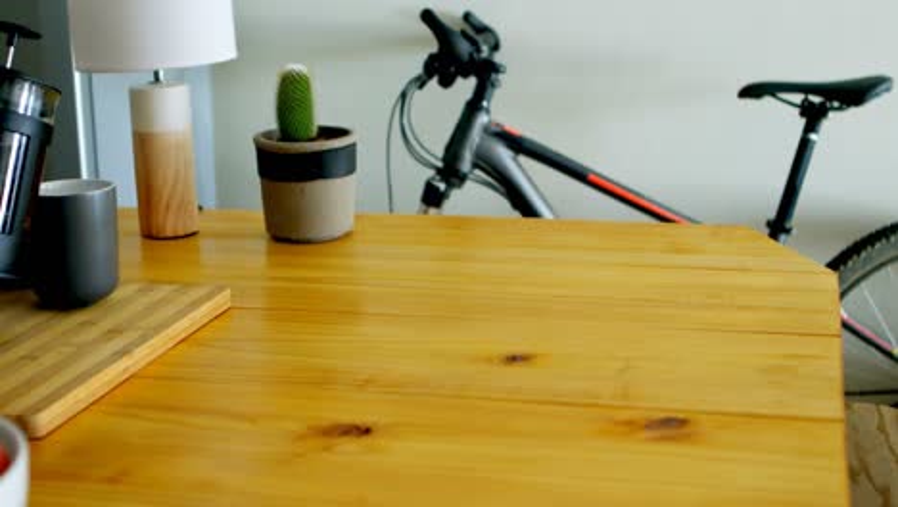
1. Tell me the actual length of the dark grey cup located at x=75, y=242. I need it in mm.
~116 mm.
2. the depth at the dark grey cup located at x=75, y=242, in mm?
~1469 mm.
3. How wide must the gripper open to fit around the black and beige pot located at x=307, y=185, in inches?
~3.8 in.
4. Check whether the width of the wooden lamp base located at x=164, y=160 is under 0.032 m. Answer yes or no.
No.
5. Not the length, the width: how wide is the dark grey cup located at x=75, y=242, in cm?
~7.6 cm.
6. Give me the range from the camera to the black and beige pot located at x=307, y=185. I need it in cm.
~170.4 cm.
